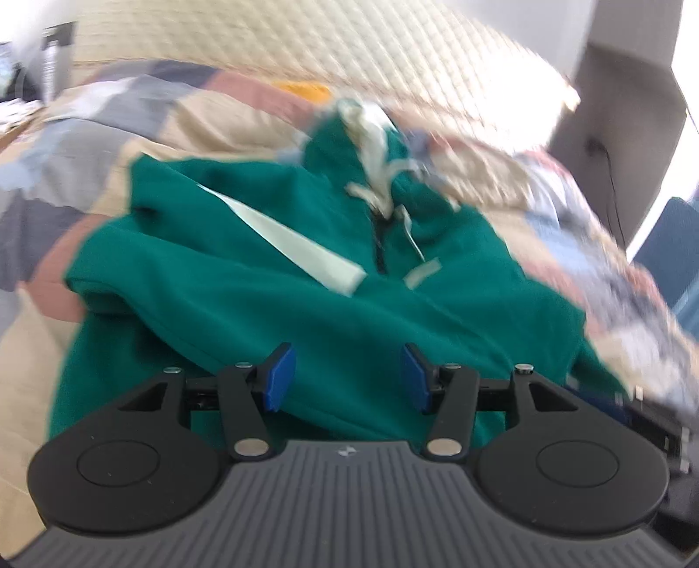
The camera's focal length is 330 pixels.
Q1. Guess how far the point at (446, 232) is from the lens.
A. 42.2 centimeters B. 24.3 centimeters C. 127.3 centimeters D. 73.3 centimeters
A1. A

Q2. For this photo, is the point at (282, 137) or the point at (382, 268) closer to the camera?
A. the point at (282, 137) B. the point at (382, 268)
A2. B

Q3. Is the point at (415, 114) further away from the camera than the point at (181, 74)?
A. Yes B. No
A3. A

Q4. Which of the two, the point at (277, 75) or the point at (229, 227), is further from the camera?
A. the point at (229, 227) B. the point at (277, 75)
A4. B

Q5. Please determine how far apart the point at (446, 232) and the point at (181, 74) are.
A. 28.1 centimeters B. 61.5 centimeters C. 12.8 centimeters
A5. B

